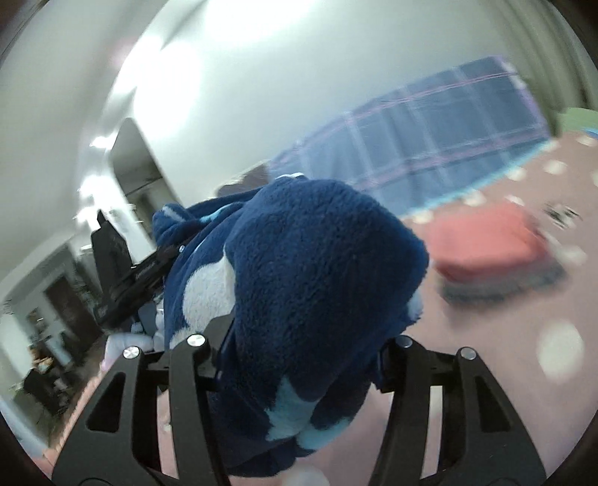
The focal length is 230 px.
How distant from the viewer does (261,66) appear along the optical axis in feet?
3.584

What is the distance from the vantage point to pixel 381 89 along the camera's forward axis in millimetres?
931

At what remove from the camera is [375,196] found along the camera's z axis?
3.013ft

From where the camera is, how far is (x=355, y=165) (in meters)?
0.970

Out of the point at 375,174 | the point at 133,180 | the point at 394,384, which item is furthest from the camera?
the point at 133,180

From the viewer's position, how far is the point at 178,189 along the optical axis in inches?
69.28

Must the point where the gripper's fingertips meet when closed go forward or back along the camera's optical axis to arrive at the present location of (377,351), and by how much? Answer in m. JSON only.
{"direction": "back", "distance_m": 0.051}

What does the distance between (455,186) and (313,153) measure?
688 millimetres

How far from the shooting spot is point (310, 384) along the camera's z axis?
0.227ft

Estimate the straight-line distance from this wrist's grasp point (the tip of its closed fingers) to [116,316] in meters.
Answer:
0.180

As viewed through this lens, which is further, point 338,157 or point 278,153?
point 278,153

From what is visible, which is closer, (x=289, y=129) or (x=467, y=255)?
(x=467, y=255)

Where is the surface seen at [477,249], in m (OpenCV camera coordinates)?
(0.242, 0.014, 0.239)

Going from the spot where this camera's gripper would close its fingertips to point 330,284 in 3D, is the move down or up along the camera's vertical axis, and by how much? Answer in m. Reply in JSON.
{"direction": "up", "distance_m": 0.023}

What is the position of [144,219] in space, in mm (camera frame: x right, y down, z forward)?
(-2616, -326, 3285)

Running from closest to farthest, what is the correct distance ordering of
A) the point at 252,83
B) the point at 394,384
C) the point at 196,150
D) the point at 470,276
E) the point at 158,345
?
the point at 394,384 → the point at 158,345 → the point at 470,276 → the point at 252,83 → the point at 196,150

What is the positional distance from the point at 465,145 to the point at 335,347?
1.015m

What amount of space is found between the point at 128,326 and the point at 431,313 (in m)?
0.372

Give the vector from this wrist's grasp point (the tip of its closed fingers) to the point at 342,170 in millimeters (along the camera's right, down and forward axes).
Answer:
(204, -349, 880)

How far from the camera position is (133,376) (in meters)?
0.050

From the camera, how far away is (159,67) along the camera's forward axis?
1.285 m

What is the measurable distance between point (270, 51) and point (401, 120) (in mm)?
878

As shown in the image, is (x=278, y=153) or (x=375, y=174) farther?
(x=278, y=153)

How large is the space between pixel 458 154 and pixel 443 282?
72.2cm

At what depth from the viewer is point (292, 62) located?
3.370 feet

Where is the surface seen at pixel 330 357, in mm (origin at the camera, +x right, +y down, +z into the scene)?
(11, 40, 69)

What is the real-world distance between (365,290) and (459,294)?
296 mm
